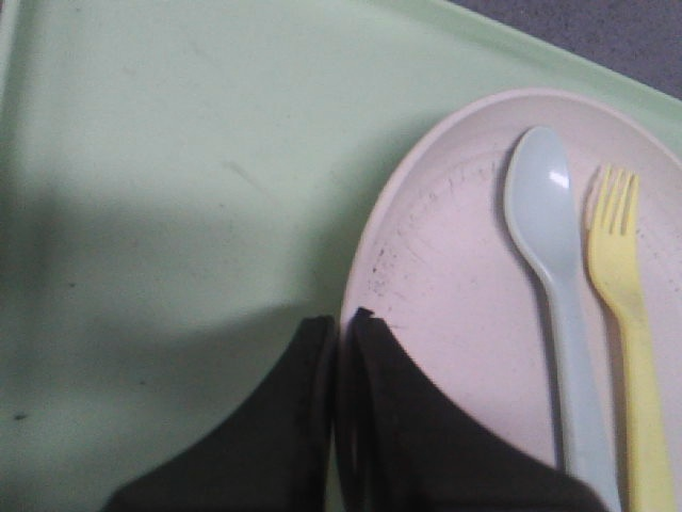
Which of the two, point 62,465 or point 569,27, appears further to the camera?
point 569,27

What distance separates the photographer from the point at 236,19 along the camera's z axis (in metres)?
0.167

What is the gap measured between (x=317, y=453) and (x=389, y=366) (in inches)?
0.94

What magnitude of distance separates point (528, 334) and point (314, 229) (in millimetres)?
87

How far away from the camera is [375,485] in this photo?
80 millimetres

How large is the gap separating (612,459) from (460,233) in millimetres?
94

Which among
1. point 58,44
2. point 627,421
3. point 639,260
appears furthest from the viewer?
point 639,260

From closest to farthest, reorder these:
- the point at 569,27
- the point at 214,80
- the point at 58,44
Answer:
1. the point at 58,44
2. the point at 214,80
3. the point at 569,27

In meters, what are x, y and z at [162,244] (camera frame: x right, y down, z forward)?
(-0.045, 0.003, 0.133)

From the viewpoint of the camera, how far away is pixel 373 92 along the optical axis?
188 mm

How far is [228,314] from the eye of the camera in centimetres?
13.5

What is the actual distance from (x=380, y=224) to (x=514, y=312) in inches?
2.76

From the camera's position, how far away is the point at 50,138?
0.127m

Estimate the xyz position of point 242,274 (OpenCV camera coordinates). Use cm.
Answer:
(-2.7, 1.1, 14.0)

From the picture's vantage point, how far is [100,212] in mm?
128

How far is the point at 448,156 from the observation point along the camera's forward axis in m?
0.173

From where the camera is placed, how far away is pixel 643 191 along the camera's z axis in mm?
214

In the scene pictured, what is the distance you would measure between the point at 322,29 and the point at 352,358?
0.121 m

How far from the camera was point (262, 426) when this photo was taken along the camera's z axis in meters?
0.074

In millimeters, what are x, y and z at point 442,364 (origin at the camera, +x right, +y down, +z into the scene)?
(31, 41, 162)

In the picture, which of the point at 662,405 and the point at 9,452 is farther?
the point at 662,405

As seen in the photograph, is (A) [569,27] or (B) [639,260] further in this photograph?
(A) [569,27]

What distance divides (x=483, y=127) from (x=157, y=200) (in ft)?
0.354
